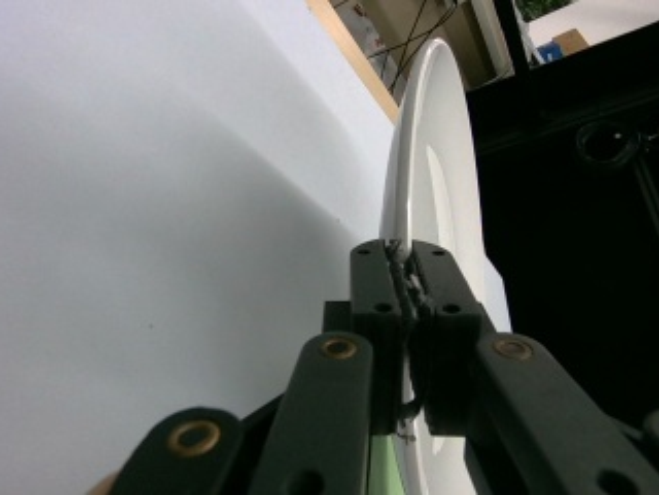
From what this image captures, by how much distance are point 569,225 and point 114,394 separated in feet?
3.807

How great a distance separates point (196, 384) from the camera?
169 millimetres

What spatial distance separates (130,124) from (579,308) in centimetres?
114.8

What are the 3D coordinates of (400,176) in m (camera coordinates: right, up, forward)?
(0.022, 0.022, 0.137)

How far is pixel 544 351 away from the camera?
0.225ft

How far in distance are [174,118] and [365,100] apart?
0.244m

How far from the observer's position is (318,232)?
273 mm

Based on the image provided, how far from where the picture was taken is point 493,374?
0.210ft

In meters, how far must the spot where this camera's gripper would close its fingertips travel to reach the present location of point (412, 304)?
0.020

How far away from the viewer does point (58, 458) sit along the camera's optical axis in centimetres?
12.6

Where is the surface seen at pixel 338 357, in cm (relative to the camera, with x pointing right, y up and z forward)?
(0.2, -1.7, 7.0)

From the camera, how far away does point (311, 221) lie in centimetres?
27.1

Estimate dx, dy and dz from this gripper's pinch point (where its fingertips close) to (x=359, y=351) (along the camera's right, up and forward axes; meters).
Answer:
(-0.013, -0.009, -0.041)

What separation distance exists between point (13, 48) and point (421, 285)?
0.496 ft

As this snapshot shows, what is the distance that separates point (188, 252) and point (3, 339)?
0.227ft

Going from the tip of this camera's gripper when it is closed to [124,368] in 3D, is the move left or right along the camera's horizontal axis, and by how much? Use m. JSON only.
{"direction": "left", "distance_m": 0.083}

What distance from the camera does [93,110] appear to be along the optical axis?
16.9 centimetres

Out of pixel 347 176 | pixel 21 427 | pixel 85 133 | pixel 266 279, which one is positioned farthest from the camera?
pixel 347 176

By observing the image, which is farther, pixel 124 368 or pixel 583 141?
pixel 583 141

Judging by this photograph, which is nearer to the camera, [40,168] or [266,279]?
[40,168]

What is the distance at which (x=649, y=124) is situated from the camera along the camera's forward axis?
974 millimetres

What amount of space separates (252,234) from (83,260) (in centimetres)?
8.3

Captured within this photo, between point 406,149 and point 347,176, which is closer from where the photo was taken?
point 406,149

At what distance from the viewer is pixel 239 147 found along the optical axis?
231 mm

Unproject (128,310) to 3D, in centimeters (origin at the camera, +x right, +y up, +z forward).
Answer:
(-6.7, -2.1, 15.5)

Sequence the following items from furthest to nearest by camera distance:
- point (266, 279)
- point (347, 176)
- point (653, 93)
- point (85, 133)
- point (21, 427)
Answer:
point (653, 93)
point (347, 176)
point (266, 279)
point (85, 133)
point (21, 427)

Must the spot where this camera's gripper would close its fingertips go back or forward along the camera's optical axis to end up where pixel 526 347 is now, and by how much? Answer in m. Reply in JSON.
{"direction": "back", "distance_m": 0.042}
